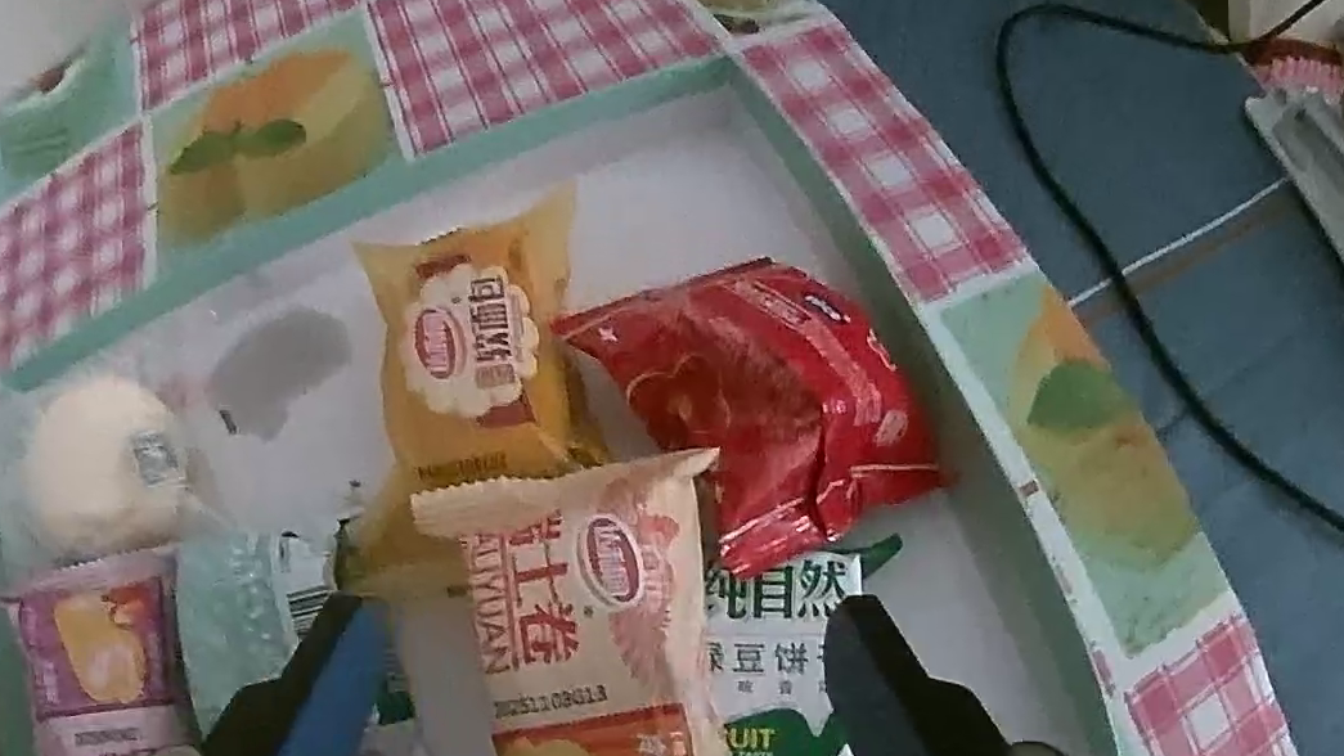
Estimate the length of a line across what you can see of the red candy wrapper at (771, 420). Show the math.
Actual span ≈ 7.2 cm
Opposite edges: (685, 282), (842, 534)
Span in pixels = √((842 − 685)² + (534 − 282)²) = 297 px
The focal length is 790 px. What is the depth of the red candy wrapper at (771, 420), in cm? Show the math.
Distance = focal length × actual span / span in pixels = 790 × 7.2 / 297 = 19.2 cm
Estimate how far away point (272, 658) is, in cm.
17.8
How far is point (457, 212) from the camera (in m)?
0.256
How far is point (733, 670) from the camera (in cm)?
16.3
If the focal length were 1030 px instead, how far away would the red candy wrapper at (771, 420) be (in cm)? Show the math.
Distance = focal length × actual span / span in pixels = 1030 × 7.2 / 297 = 25.0 cm
